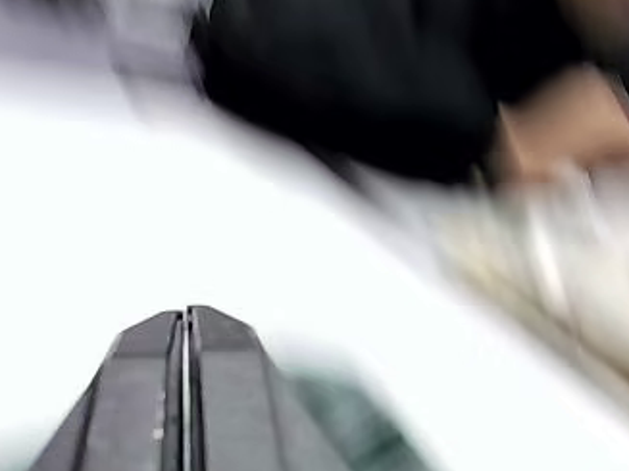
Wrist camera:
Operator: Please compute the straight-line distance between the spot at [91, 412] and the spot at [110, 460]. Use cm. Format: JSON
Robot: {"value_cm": 0.7}
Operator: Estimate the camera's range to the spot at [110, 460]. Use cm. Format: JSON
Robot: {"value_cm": 6.0}
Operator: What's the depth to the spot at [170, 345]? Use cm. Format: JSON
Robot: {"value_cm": 8.0}
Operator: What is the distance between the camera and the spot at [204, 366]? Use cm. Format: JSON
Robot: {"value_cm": 7.2}
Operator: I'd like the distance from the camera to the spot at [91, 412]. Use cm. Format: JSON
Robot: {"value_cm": 6.5}
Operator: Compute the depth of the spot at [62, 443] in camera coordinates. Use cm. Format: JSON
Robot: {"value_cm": 6.1}
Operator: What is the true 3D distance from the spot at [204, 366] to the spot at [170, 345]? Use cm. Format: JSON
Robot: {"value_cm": 1.0}
